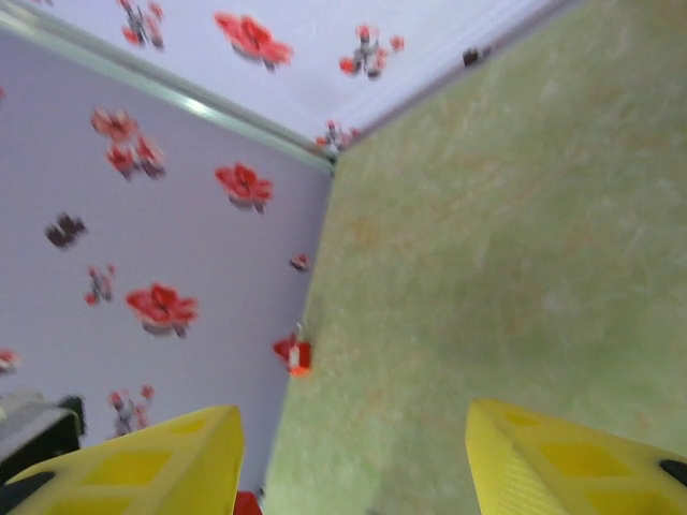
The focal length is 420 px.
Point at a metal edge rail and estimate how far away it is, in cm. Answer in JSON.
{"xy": [27, 21], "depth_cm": 63.9}
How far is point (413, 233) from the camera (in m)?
0.540
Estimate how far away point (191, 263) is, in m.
0.755
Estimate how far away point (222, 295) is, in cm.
77.8
